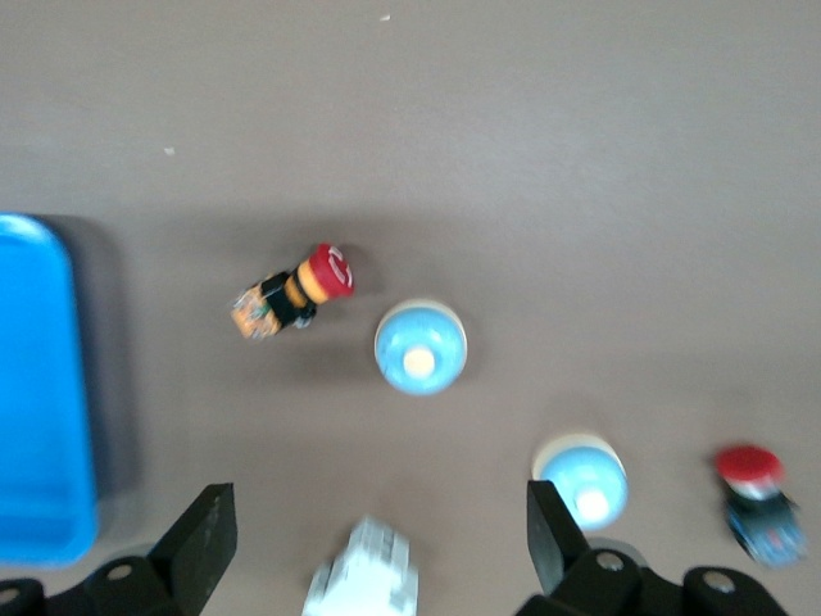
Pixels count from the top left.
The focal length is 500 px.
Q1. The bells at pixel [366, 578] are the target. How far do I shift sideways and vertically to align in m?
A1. Left by 0.022 m / down by 0.157 m.

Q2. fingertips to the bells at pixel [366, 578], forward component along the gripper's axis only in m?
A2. 0.179 m.

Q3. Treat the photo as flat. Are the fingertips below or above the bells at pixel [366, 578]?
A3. Above.

